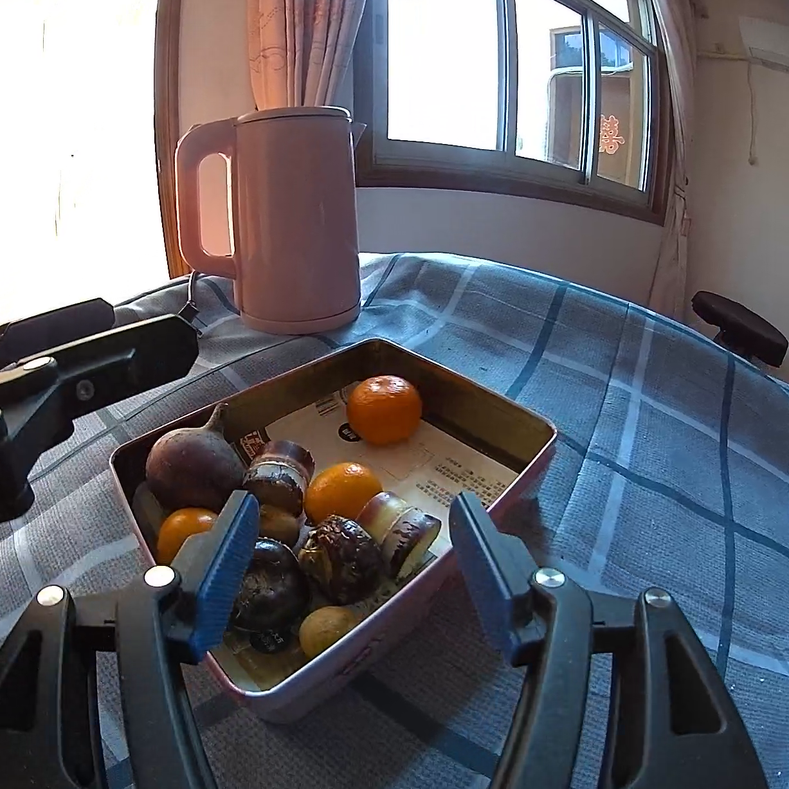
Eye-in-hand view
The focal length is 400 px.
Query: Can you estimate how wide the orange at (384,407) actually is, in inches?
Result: 1.9
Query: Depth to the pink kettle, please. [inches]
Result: 14.6
